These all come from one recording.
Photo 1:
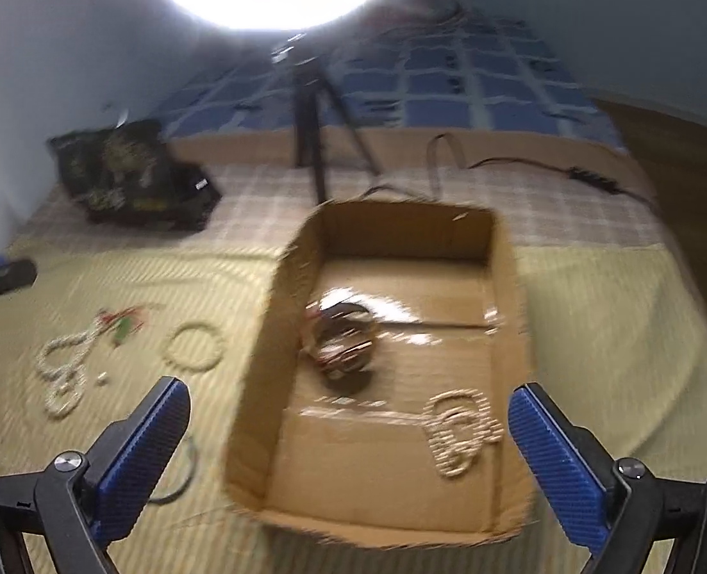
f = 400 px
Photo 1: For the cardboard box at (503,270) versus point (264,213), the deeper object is point (264,213).
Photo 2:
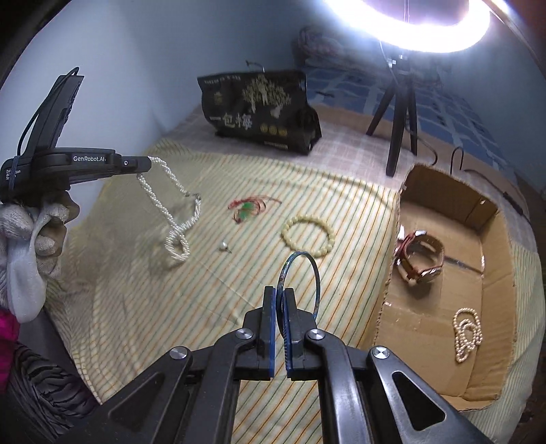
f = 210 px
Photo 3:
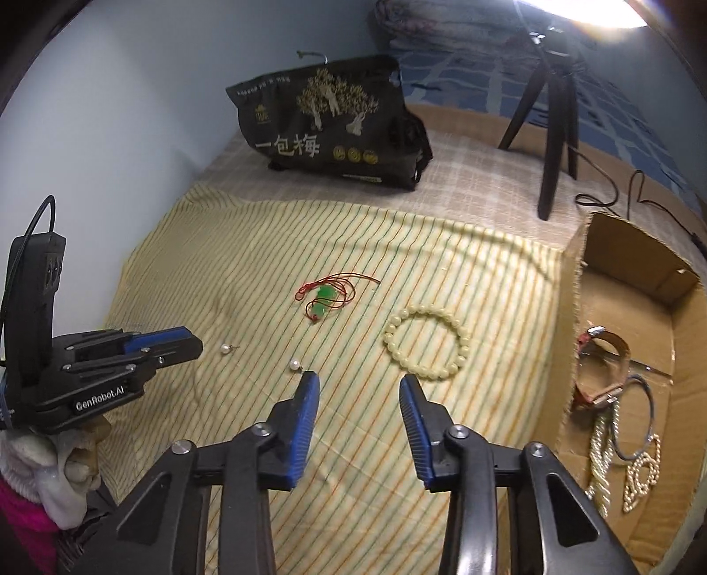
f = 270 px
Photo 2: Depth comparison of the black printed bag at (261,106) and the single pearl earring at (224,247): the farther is the black printed bag.
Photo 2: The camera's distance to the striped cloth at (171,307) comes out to 8.7 inches.
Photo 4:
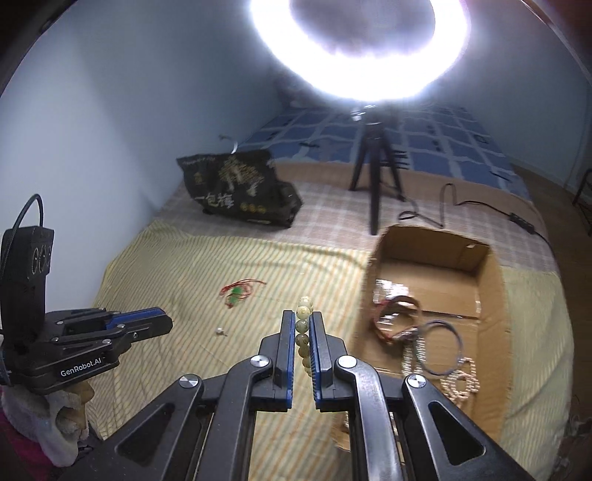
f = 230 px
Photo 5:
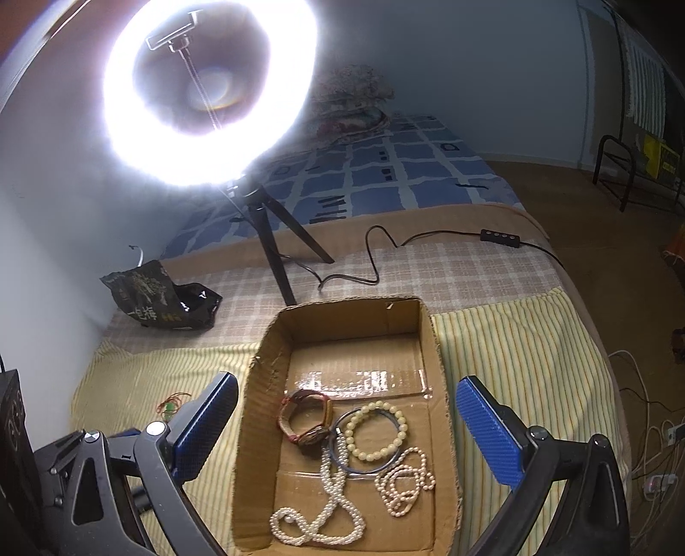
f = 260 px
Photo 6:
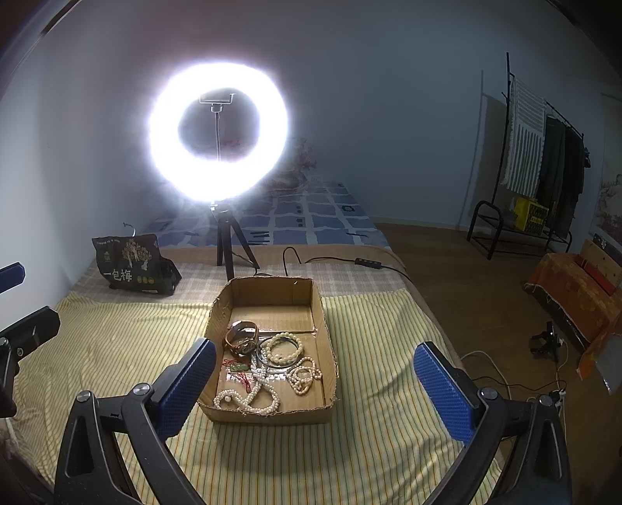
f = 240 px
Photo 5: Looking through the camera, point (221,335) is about 14.8 inches away.
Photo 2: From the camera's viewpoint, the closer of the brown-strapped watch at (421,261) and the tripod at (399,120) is the brown-strapped watch.
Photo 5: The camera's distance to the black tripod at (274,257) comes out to 13.6 inches.
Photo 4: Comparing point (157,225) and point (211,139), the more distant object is point (211,139).
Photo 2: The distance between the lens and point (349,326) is 7.3 inches.
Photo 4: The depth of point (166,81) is 16.5 inches.
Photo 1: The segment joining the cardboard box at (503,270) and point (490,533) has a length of 7.9 inches.
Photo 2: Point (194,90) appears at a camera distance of 19.0 inches.
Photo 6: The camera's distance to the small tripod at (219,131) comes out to 15.1 inches.
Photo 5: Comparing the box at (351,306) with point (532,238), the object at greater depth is point (532,238).
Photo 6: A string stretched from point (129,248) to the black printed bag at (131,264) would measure 1.7 inches.
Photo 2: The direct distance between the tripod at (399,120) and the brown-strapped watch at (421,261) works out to 8.6 inches.
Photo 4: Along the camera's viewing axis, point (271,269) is 13.8 inches out.
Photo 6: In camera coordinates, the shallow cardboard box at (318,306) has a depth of 16.0 inches.
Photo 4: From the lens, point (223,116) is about 26.7 inches away.
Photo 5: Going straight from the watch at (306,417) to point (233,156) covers 11.9 inches.
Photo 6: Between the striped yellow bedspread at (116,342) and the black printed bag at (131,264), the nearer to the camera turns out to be the striped yellow bedspread.
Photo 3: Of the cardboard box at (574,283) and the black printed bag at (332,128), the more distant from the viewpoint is the black printed bag.
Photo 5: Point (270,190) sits 29.2 inches from the camera.
